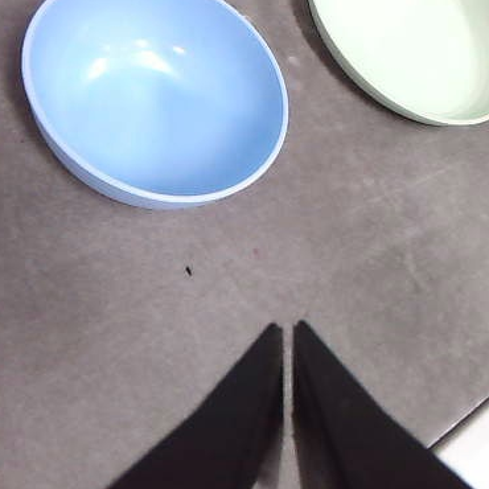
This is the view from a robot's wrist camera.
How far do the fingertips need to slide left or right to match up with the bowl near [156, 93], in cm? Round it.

left by 8 cm

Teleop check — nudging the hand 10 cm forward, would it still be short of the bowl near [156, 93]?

yep

